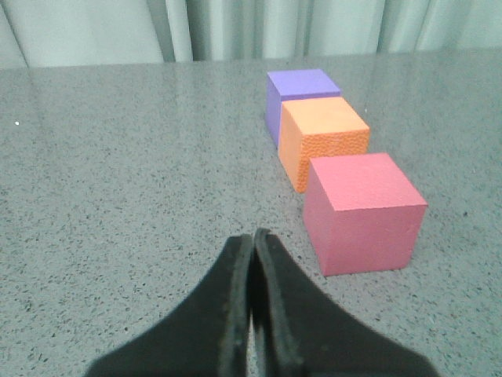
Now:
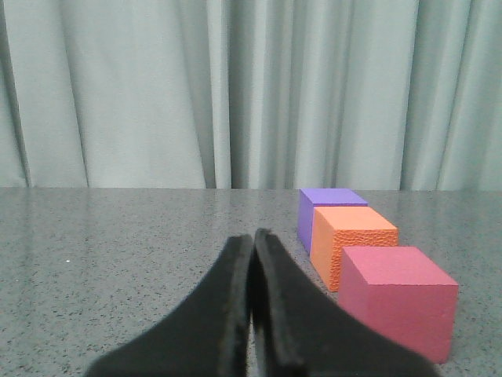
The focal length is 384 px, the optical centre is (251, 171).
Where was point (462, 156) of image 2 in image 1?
[447, 11]
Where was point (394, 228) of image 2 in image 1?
[366, 128]
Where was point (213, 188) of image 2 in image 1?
[172, 61]
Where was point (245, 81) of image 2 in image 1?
out of view
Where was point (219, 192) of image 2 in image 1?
[179, 68]
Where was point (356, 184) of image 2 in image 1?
[331, 45]
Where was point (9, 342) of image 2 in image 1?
out of view
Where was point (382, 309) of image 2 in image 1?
[347, 231]
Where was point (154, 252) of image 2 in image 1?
[111, 155]
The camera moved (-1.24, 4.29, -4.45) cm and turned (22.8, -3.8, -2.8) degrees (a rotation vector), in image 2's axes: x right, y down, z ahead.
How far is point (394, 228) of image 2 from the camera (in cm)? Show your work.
Same point in image 1: (366, 128)
Lens distortion: small
Without the rotation = (366, 128) rotated by (-22.8, 3.8, 2.8) degrees = (398, 292)
Shift in y = 292 - 228 = 64 px
Pixels from centre = 292 - 171 = 121 px
Depth = (focal length * move down - pixels from centre * move ahead) / shift = (384 * 4.29 - 121 * (-4.45)) / 64 = (1647.36 - (-538.45)) / 64 = 2185.81 / 64 = 34.2 cm
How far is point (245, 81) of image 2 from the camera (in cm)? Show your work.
Same point in image 1: out of view, so can't triangulate
Depth by eye ≈ 64.7 cm
